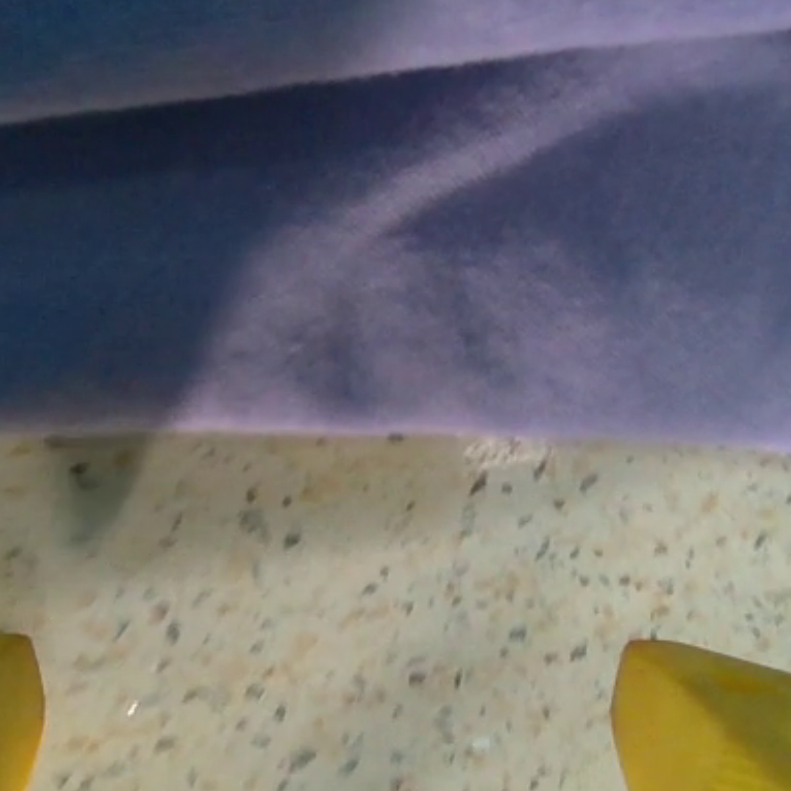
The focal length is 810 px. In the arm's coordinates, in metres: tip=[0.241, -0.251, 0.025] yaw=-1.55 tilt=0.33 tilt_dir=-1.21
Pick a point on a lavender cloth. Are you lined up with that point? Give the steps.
Lavender cloth: at (647, 193)
Going straight down, the gripper lands at: (291, 608)
Offset right in the image: about 0.045 m
Offset up in the image: about 0.052 m
Image right, in the arm's axes = (cos(yaw), sin(yaw)) = (cos(-1.55), sin(-1.55)) = (0.021, -1.000)
Image up, in the arm's axes = (-sin(yaw), cos(yaw)) = (1.000, 0.021)
Move = offset right * image right + offset up * image up = 0.045 * (0.021, -1.000) + 0.052 * (1.000, 0.021) = (0.053, -0.044) m
Goal = tip + move = (0.241, -0.251) + (0.053, -0.044) = (0.294, -0.295) m
Distance to move = sqrt(0.053^2 + (-0.044)^2) = 0.069 m
Lined up (within 0.02 m)? 0.069 >= 0.02, so no
